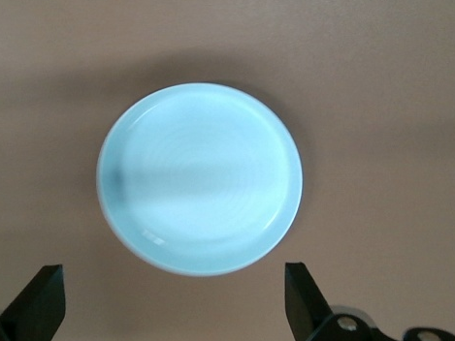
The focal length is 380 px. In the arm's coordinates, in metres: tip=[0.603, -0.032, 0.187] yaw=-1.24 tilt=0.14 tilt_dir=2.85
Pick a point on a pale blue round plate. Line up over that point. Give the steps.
Pale blue round plate: at (200, 170)
Spot straight below the gripper: (202, 152)
Offset right in the image ~ -0.002 m
Offset up in the image ~ -0.018 m
Image right, in the arm's axes = (cos(yaw), sin(yaw)) = (cos(-1.24), sin(-1.24)) = (0.325, -0.946)
Image up, in the arm's axes = (-sin(yaw), cos(yaw)) = (0.946, 0.325)
Move = offset right * image right + offset up * image up = -0.002 * (0.325, -0.946) + (-0.018) * (0.946, 0.325) = (-0.018, -0.004) m
New position = tip + move = (0.603, -0.032) + (-0.018, -0.004) = (0.585, -0.036) m
Distance to move = sqrt((-0.018)**2 + (-0.004)**2) = 0.018 m
Lined up before moving (within 0.02 m)? 0.018 < 0.02, so yes
